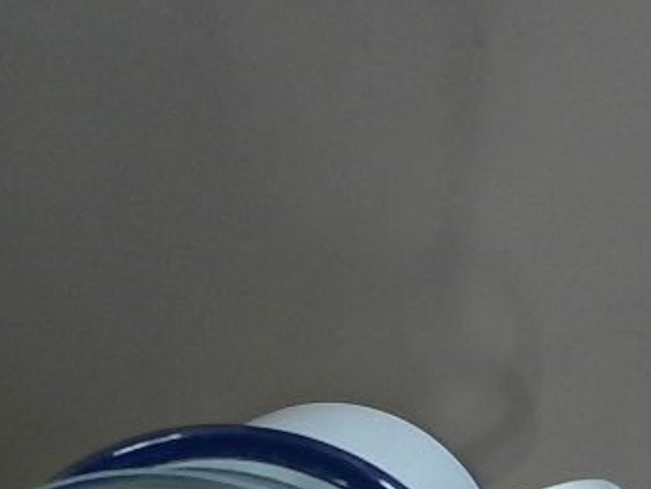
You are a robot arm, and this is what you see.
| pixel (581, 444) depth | 244 mm. |
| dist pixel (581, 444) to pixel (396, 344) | 61 mm. |
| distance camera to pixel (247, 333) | 267 mm. |
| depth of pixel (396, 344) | 258 mm. |
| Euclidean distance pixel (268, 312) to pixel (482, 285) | 64 mm. |
